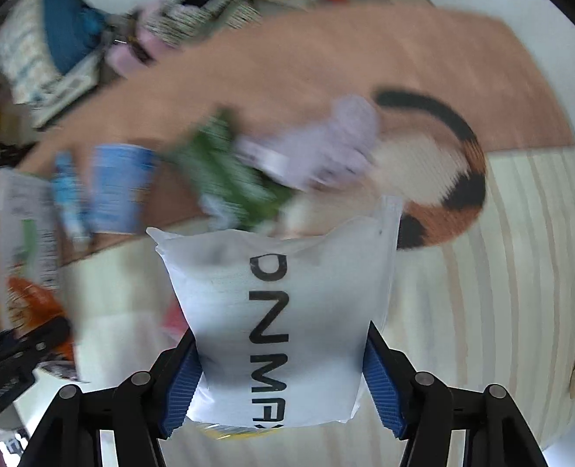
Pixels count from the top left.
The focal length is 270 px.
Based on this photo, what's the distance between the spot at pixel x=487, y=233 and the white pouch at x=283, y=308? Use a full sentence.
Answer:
In the real scene, the spot at pixel x=487, y=233 and the white pouch at x=283, y=308 are separated by 24.9 cm, point to point.
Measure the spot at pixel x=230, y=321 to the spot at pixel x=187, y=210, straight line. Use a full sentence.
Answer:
The 3D distance between the spot at pixel x=230, y=321 and the spot at pixel x=187, y=210 comes to 20.1 cm.
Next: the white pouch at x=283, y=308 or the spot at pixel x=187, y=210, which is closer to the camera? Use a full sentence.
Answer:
Of the two, the white pouch at x=283, y=308 and the spot at pixel x=187, y=210, the one nearest the camera is the white pouch at x=283, y=308.
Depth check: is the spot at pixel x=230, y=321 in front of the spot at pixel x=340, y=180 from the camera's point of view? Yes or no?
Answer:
Yes.
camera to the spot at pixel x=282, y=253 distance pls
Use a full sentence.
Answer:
The camera depth at the spot at pixel x=282, y=253 is 9.2 cm.
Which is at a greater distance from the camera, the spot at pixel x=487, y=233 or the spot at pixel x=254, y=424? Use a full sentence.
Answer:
Between the spot at pixel x=487, y=233 and the spot at pixel x=254, y=424, the object deeper in the scene is the spot at pixel x=487, y=233.
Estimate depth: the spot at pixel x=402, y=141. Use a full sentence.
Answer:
The distance between the lens and the spot at pixel x=402, y=141 is 24.4 cm.
